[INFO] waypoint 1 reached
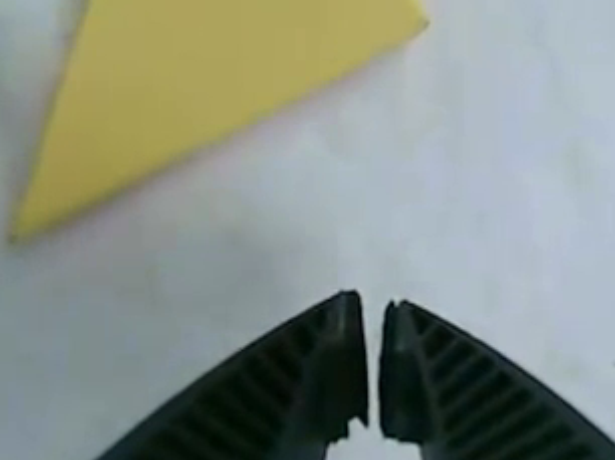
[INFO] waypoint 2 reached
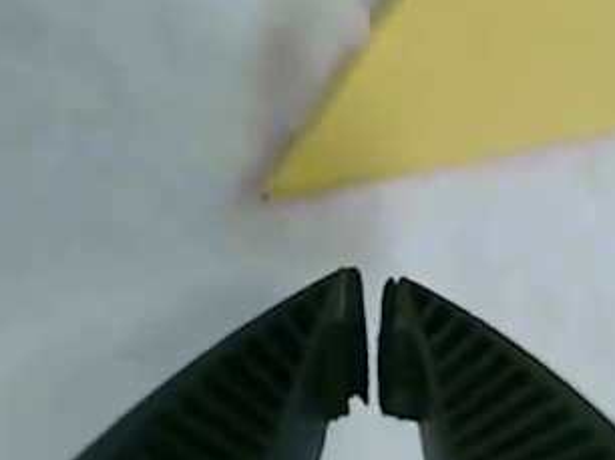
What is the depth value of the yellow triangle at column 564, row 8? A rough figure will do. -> 14 cm
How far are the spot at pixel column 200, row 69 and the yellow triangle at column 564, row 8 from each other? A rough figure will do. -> 6 cm
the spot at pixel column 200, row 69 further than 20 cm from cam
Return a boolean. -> False
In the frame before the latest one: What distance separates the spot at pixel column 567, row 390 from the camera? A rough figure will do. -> 16 cm
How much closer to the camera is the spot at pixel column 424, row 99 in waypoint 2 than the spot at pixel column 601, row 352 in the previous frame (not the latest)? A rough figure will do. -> 2 cm
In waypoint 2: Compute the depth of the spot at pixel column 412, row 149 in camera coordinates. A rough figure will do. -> 14 cm
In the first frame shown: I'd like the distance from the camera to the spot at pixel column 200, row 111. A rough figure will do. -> 15 cm
